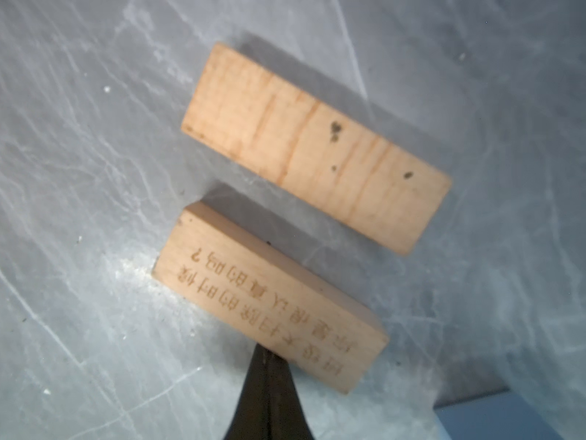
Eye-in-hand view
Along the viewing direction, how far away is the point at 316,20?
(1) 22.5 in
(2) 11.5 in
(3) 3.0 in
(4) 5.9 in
3
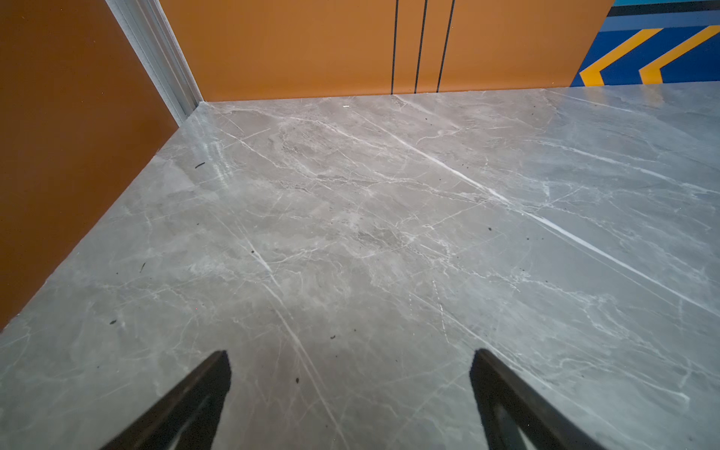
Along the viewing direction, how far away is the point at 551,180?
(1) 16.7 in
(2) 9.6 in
2
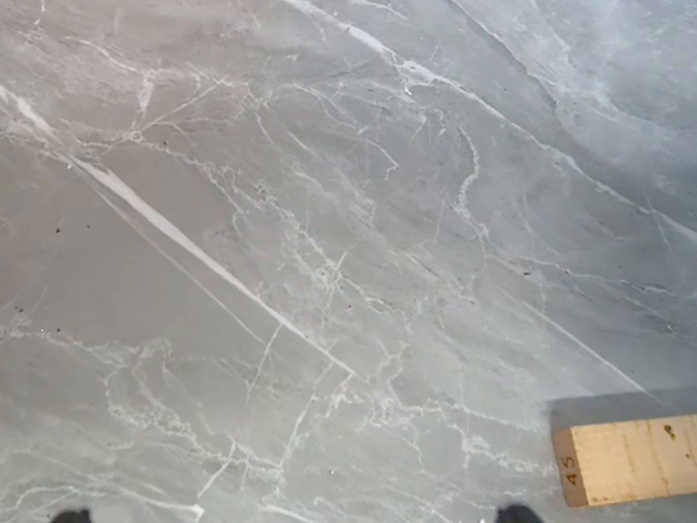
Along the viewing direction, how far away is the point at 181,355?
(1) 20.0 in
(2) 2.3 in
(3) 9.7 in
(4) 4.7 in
3
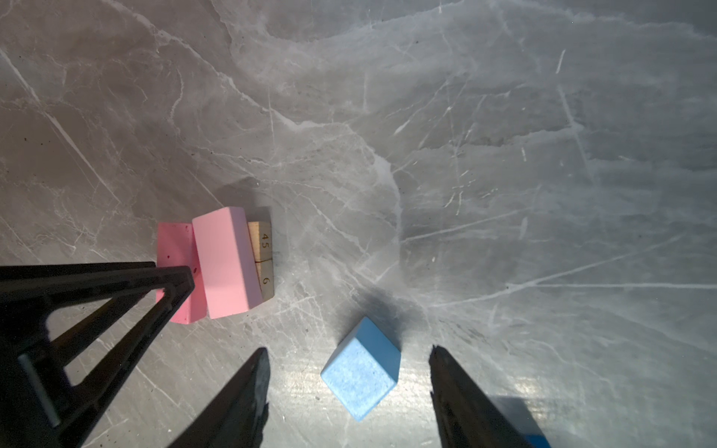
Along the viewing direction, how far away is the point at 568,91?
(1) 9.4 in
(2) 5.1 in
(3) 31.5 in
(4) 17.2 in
2
